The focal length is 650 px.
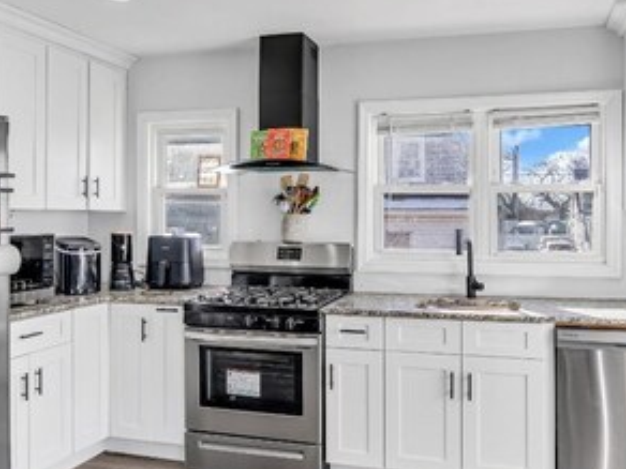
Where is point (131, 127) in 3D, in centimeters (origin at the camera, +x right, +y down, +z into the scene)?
(-124, -74, 458)

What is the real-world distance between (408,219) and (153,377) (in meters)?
1.78

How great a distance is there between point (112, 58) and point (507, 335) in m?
3.06

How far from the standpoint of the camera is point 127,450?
3909 millimetres

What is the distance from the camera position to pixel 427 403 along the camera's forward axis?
3.26m

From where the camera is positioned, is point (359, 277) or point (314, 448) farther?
point (359, 277)

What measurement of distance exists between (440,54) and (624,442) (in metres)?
2.37

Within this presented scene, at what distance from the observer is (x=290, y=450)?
11.3 ft

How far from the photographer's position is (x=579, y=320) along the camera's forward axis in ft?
9.80

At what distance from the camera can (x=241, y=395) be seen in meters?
3.57

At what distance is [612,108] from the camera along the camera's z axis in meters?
3.58

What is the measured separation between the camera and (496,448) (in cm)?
314

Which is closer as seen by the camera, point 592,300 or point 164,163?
point 592,300

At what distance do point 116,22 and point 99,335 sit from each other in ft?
5.84

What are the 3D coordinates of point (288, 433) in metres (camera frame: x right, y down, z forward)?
(-0.12, 1.06, 3.44)

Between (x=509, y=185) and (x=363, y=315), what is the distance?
1.24 m

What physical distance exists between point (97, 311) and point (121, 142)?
50.8 inches

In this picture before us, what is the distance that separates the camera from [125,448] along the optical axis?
12.8ft

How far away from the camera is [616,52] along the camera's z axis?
3.59 meters

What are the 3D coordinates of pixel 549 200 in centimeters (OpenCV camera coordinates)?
(141, -20, 378)
